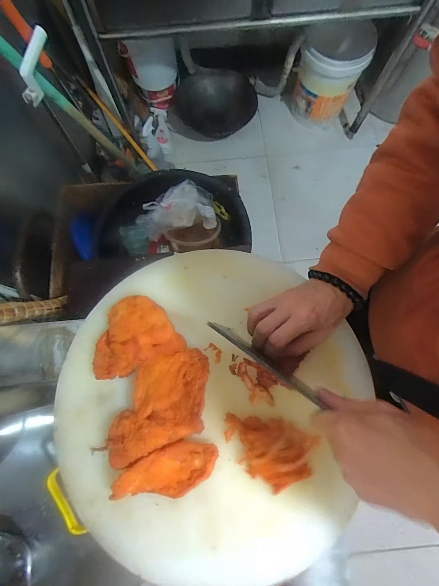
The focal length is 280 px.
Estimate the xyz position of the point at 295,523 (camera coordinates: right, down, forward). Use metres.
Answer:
(0.090, 0.271, 0.333)

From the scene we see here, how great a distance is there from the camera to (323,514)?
1.095 feet

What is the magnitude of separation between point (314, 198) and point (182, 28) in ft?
2.946

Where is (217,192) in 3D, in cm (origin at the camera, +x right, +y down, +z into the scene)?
(-0.7, -29.6, 83.1)

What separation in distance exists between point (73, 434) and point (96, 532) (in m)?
0.116

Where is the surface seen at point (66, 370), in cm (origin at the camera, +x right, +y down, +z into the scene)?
(-20.6, 10.5, 38.1)

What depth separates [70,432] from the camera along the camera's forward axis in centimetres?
36.5

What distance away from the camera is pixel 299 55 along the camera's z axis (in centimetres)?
130.9

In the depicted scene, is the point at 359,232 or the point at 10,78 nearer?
the point at 359,232

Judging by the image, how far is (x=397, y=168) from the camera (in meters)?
0.300

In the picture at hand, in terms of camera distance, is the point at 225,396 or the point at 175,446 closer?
the point at 175,446

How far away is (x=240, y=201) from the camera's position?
0.805 meters

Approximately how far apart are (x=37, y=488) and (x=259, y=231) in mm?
1260

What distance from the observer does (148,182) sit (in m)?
0.800

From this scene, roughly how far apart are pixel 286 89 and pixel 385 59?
46.5 cm

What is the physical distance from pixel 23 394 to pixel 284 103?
180.1 centimetres

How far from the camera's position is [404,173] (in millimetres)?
294

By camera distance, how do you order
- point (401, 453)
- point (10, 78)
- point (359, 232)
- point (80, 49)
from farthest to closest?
point (80, 49), point (10, 78), point (359, 232), point (401, 453)

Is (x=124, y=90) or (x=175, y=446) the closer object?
(x=175, y=446)

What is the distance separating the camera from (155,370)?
361mm

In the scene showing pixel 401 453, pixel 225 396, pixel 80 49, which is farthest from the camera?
pixel 80 49

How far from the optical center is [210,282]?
41.6 centimetres

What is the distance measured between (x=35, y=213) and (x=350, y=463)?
1000 mm
